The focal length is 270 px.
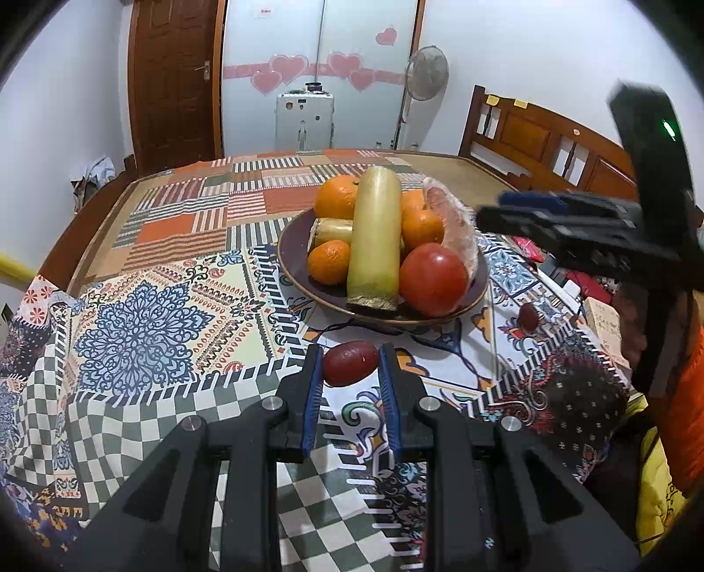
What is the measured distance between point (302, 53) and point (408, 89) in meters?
0.825

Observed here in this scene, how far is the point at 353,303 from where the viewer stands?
173mm

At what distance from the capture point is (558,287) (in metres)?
0.497

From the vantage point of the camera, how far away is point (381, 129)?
2014mm

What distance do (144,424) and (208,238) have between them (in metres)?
0.554

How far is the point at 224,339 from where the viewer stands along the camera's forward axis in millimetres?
181

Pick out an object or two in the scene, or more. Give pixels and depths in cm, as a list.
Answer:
- fruit-filled plate [295,260]: 22.7 cm
- red date [350,364]: 11.3 cm
- patterned cloth [145,317]: 18.4 cm

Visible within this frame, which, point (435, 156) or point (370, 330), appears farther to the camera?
point (435, 156)

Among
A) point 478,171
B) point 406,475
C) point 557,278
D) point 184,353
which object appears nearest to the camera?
point 406,475

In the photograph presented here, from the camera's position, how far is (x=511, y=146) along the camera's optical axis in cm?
117.5

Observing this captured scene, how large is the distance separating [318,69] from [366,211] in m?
2.035

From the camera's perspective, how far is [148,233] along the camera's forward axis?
1.913ft

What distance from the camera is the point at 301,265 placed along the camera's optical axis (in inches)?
8.85

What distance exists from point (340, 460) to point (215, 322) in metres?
0.138

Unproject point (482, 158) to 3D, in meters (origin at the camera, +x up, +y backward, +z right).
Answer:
(0.781, -1.421, 0.813)

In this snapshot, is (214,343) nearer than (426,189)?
Yes

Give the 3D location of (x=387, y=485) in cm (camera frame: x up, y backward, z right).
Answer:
(-10.9, -11.5, 1.9)

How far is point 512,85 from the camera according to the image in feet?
3.327
